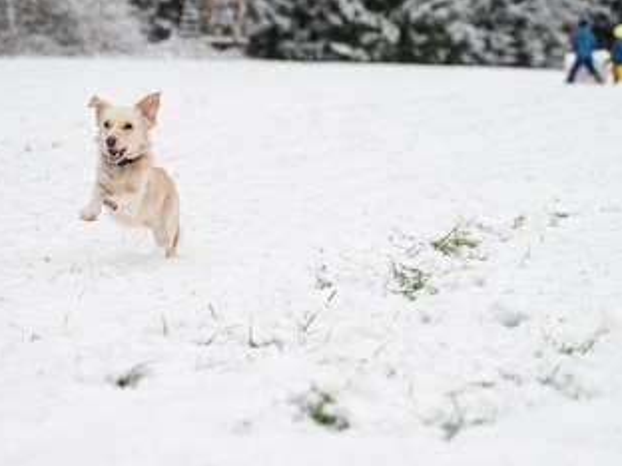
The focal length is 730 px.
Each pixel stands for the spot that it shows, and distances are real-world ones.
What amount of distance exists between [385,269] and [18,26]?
29235 mm

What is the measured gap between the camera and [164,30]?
38387mm

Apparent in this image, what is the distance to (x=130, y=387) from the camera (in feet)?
10.6

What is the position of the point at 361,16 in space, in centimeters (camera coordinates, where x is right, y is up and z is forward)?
(266, 1128, 3832)

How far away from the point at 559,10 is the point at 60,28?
96.9 feet

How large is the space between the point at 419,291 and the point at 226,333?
148 centimetres

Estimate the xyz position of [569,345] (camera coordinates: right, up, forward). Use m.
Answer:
(1.33, -0.58, 3.73)

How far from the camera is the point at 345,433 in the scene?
112 inches

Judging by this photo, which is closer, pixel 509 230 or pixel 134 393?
pixel 134 393

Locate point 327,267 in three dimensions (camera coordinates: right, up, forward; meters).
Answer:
(0.13, -0.26, 5.40)

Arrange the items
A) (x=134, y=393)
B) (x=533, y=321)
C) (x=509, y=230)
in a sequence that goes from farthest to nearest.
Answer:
(x=509, y=230)
(x=533, y=321)
(x=134, y=393)

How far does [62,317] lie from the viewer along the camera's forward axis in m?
4.15

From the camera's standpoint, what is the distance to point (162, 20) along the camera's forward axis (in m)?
38.2

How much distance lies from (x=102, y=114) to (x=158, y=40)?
112 ft

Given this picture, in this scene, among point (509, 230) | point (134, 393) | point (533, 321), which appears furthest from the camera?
point (509, 230)

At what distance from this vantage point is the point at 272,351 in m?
3.70

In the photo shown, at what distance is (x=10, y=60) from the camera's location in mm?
25436

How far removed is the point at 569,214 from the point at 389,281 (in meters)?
3.19

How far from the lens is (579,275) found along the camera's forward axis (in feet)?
16.7

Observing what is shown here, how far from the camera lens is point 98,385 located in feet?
10.6

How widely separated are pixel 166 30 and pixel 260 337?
36.9 m

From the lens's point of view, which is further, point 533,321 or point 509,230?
point 509,230
